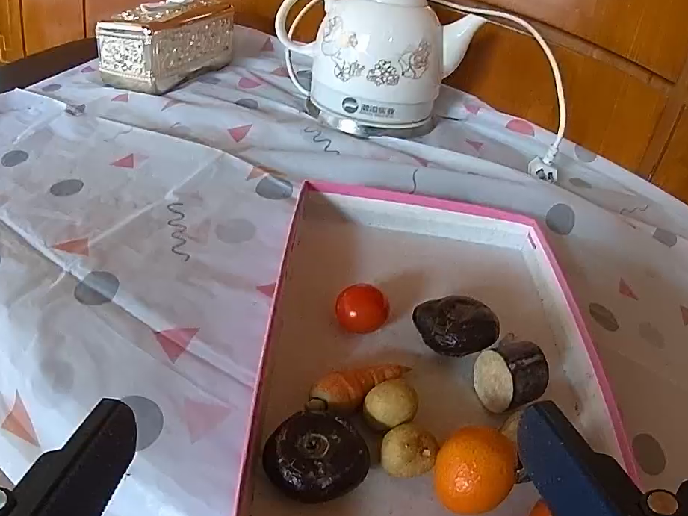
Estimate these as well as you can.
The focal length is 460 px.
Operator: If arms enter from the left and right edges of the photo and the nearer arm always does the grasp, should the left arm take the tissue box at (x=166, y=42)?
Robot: yes
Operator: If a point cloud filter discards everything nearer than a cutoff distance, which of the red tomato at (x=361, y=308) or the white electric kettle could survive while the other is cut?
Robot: the white electric kettle
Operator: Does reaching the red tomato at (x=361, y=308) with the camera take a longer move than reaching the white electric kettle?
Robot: no
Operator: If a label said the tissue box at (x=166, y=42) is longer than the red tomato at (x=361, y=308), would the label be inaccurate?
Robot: no
